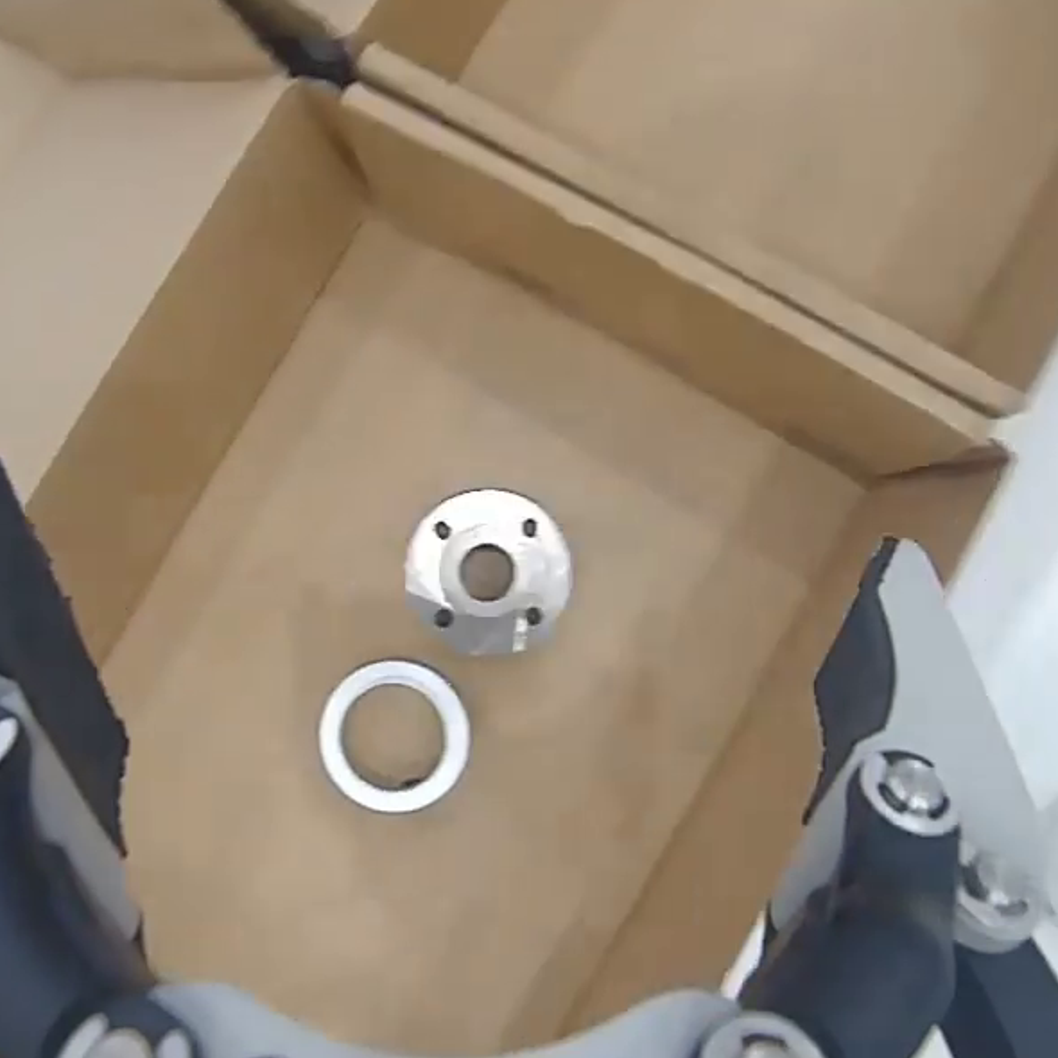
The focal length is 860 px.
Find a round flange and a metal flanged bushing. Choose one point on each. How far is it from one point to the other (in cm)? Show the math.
Round flange: pixel (377, 675), depth: about 28.4 cm
Metal flanged bushing: pixel (490, 563), depth: about 29.0 cm
Gap across the image: about 5.2 cm
Depth gap = 29.0 - 28.4 = 0.6 cm
Straight-line distance = sqrt(gap across the image^2 + depth gap^2) = sqrt(5.2^2 + 0.6^2) = 5.2 cm
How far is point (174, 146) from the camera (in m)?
0.27
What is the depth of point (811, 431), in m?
0.28
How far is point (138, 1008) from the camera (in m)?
0.06
